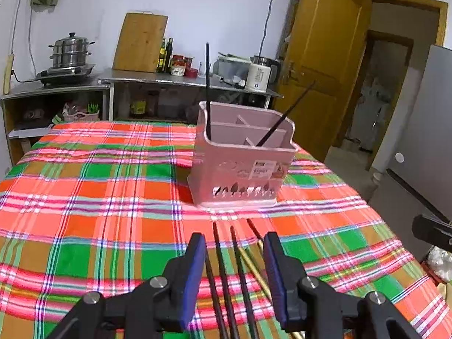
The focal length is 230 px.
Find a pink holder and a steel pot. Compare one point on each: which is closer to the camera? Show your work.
Pink holder: at (235, 173), depth ~ 33.0 cm
Steel pot: at (70, 51), depth ~ 90.7 cm
Compare the depths: 33.0 < 90.7
Answer: pink holder
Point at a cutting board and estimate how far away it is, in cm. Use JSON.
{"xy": [142, 31], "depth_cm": 124.8}
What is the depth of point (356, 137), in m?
3.534
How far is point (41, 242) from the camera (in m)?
0.204
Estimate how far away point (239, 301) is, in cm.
22.5
